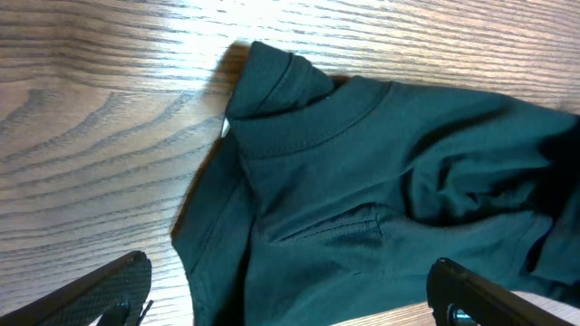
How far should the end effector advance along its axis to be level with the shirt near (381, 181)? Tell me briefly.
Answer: 0.109 m in the pointing direction.
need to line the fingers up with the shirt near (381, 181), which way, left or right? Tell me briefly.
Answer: Right.
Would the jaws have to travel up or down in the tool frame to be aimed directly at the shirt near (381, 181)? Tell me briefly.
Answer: Shift down.
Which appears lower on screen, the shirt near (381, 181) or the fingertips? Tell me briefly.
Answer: The fingertips are lower in the camera image.
